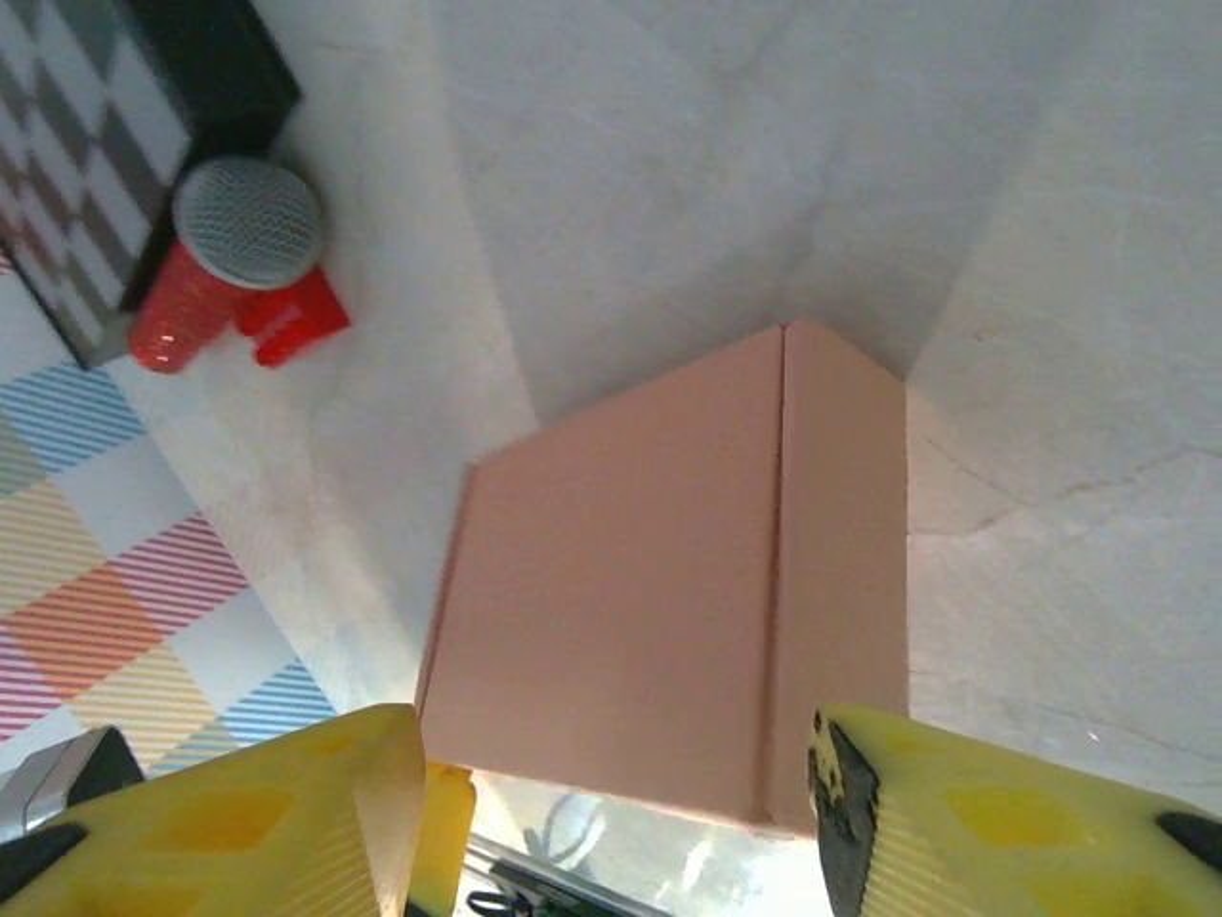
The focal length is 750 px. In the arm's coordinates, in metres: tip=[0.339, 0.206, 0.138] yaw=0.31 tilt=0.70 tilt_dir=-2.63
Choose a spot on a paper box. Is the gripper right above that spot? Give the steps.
Paper box: at (650, 595)
Going straight down, the gripper lands at: (954, 375)
Gap right in the picture ≈ -0.035 m
Gap up in the picture ≈ -0.037 m
Picture right, in the arm's axes = (cos(yaw), sin(yaw)) = (cos(0.31), sin(0.31)) = (0.952, 0.305)
Picture up, in the arm's axes = (-sin(yaw), cos(yaw)) = (-0.305, 0.952)
Move = gap right · picture right + gap up · picture up = -0.035 · (0.952, 0.305) + (-0.037) · (-0.305, 0.952) = (-0.022, -0.046) m
New position = tip + move = (0.339, 0.206) + (-0.022, -0.046) = (0.317, 0.160) m
Length of the move = √((-0.022)² + (-0.046)²) = 0.051 m
Lined up (within 0.02 m)? 0.051 ≥ 0.02, so no
